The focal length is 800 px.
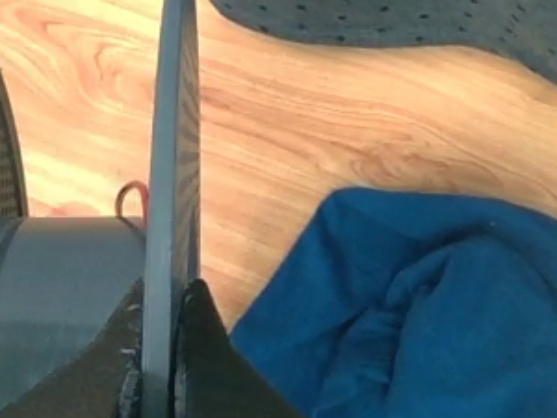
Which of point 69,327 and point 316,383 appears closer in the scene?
point 69,327

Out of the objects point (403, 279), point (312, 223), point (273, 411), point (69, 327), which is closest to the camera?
point (273, 411)

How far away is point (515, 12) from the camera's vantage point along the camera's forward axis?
33.0 cm

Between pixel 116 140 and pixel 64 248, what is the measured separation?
1.045 ft

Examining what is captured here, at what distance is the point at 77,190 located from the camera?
47.2cm

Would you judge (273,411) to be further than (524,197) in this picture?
No

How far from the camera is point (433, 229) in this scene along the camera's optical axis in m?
0.423

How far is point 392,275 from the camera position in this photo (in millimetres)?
441

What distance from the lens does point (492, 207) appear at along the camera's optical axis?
40.7cm

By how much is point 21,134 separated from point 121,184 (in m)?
0.072

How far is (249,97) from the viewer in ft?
1.553

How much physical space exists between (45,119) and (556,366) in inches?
12.36

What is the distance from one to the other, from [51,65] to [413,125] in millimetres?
222

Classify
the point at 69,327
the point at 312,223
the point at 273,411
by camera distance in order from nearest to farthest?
the point at 273,411, the point at 69,327, the point at 312,223

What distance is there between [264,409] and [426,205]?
346 mm

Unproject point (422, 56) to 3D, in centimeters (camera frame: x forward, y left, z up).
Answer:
(47.0, -8.2, 8.9)

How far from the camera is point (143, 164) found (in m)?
0.470

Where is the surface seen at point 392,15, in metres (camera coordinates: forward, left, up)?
(0.400, -0.056, 0.096)

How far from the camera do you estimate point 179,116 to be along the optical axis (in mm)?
125

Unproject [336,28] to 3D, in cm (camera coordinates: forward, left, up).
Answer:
(41.4, -2.9, 9.3)

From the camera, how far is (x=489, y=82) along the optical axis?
18.35 inches

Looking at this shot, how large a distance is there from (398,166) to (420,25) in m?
0.087

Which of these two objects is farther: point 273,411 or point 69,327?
point 69,327
